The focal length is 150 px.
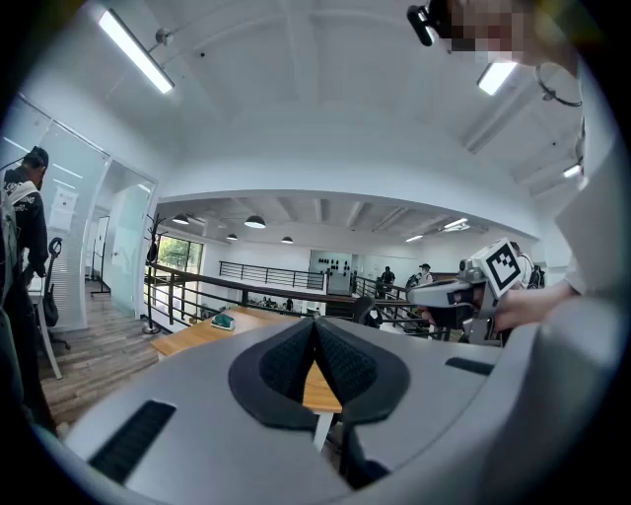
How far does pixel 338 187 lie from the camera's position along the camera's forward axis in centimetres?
165.4

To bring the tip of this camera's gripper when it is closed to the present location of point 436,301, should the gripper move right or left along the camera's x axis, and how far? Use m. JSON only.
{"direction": "right", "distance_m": 0.175}

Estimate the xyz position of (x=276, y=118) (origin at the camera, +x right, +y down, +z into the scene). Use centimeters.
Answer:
(-59.7, -207.3, 188.2)

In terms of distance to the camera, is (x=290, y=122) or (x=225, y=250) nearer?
(x=290, y=122)

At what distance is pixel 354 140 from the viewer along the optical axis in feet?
5.69

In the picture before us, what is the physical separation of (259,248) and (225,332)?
291.25 inches

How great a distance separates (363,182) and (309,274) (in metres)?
6.43

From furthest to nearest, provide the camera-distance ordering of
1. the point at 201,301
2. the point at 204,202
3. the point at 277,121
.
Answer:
the point at 201,301 → the point at 204,202 → the point at 277,121

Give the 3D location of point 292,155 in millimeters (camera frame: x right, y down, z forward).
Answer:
(-286, -1233, 1764)

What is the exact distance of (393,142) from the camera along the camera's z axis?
169.8 centimetres

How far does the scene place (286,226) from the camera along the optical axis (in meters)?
7.61

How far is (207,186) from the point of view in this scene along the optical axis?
1.81 m

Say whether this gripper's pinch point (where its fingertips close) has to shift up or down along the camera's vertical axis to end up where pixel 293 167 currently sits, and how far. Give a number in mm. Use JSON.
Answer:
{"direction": "up", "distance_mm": 1086}

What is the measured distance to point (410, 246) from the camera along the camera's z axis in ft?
22.89

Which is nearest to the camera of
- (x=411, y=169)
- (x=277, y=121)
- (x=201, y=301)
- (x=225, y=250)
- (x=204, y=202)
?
(x=411, y=169)

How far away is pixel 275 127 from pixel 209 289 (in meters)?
7.33

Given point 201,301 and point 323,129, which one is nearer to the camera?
point 323,129

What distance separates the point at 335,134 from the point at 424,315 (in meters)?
2.31

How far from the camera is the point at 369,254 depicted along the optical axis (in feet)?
23.68

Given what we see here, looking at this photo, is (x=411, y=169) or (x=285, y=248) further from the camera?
(x=285, y=248)

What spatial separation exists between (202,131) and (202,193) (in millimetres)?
1568

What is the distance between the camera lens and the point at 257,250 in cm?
785.2

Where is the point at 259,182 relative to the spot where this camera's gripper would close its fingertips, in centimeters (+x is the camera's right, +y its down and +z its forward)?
(-69.9, -88.9, 163.1)

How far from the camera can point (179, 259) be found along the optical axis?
5458mm

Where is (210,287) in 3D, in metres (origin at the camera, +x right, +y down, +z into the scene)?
(-5.014, 1.911, 6.211)

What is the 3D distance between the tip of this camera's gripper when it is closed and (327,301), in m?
1.51

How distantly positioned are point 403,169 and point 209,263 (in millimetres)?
8850
